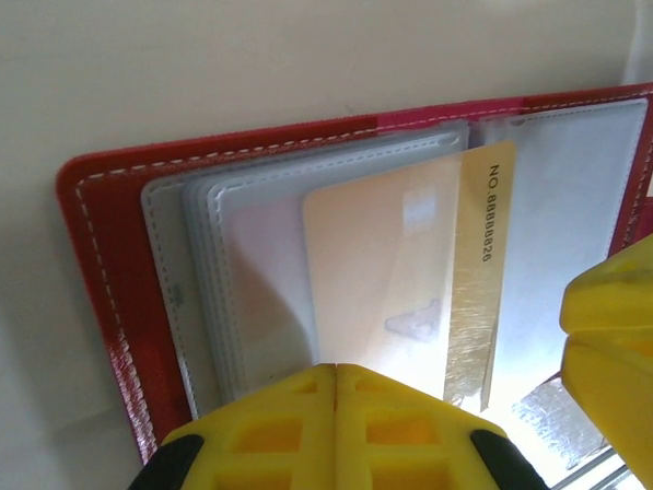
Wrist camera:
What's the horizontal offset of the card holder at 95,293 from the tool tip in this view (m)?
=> That's 0.042 m left.
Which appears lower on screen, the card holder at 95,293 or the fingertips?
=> The fingertips are lower in the picture.
